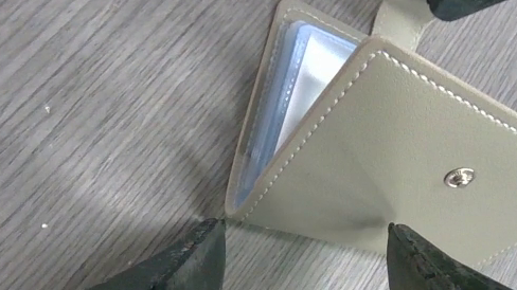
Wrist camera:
Input: depth of the card holder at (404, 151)
Use a full sentence.
Output: The z-distance from the camera to the card holder is 12.6 cm.
Input: Left or right: where is the card holder relative to the jaws? Use a full sentence.
Output: Relative to the gripper, the card holder is on the right.
